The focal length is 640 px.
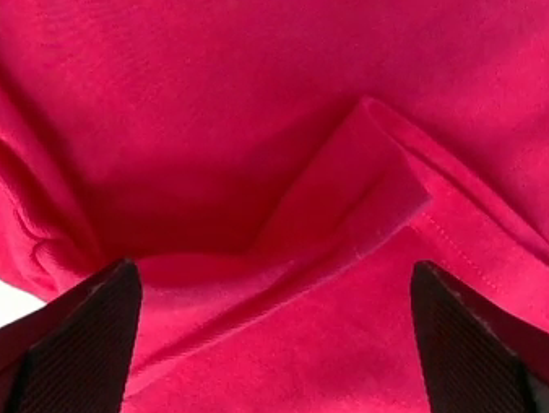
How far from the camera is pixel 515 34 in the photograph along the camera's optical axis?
16.4 cm

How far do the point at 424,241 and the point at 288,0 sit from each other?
81 mm

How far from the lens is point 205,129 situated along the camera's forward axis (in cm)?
17.3

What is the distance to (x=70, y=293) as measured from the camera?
0.392 ft

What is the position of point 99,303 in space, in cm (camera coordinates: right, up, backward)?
(-3.2, -1.7, -11.6)

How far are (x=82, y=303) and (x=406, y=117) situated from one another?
10.4 centimetres

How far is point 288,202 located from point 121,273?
0.215 feet

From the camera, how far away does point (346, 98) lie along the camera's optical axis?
17.1 centimetres

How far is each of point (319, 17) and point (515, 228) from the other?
85 mm

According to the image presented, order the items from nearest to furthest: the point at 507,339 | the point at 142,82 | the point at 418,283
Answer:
the point at 507,339
the point at 418,283
the point at 142,82

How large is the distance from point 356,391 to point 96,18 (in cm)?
12.8

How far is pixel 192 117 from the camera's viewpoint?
0.560 feet

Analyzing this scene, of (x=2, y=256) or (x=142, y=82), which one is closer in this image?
(x=142, y=82)

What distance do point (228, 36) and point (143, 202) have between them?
2.13 inches

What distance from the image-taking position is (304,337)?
19.3 centimetres

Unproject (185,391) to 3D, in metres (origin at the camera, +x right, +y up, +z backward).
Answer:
(-0.027, -0.057, -0.197)

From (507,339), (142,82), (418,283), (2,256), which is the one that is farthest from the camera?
(2,256)

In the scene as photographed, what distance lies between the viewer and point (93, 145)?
0.172 metres

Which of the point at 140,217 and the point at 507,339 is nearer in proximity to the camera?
the point at 507,339

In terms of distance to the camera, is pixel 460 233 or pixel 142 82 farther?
pixel 460 233

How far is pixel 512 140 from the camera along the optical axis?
0.179m

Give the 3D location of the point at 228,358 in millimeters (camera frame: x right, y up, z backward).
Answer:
(-14, -46, -195)

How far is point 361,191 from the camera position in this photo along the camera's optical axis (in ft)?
0.598
